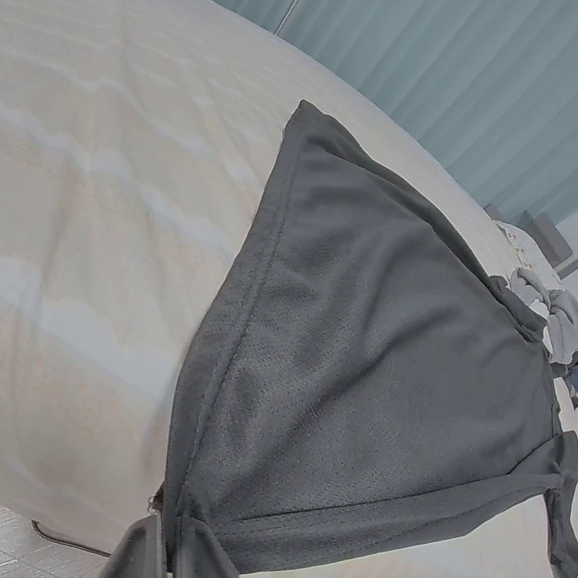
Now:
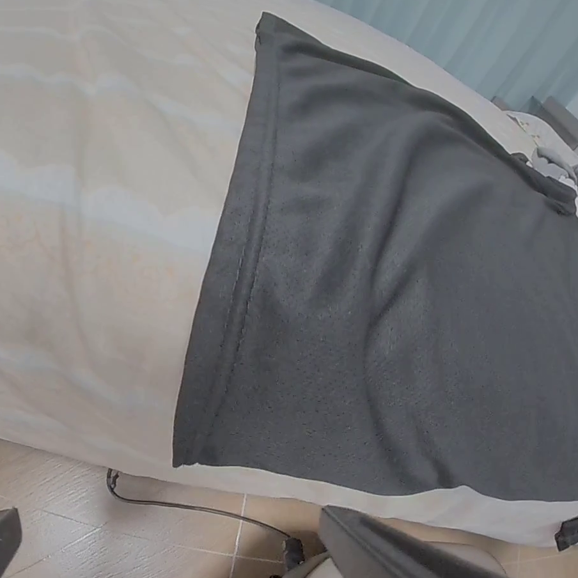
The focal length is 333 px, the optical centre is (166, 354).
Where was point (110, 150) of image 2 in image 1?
[83, 252]
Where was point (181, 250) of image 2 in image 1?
[128, 385]
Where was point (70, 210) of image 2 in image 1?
[26, 318]
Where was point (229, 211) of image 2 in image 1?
[186, 349]
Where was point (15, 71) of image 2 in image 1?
[16, 118]
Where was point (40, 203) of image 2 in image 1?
out of view
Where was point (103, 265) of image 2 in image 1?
[48, 384]
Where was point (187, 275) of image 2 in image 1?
[127, 412]
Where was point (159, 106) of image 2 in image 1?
[150, 201]
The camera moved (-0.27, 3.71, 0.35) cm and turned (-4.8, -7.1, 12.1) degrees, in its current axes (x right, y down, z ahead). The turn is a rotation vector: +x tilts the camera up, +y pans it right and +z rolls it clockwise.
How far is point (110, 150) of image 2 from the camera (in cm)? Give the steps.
In image 1: (83, 252)
Lens distortion: too large to triangulate
Depth by eye ≈ 11.6 cm
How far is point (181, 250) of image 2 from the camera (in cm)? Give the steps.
In image 1: (128, 385)
Lens distortion: small
Corrected for the turn = (128, 385) rotated by (4.8, 7.1, -12.1) degrees = (174, 360)
Shift in y = 360 - 250 = 110 px
Pixels from centre = 360 - 354 = 6 px
Depth = (focal length · move down - pixels from centre · move ahead) / shift = (333 · 3.71 - 6 · 0.35) / 110 = (1235.43 - 2.1) / 110 = 1233.33 / 110 = 11.2 cm
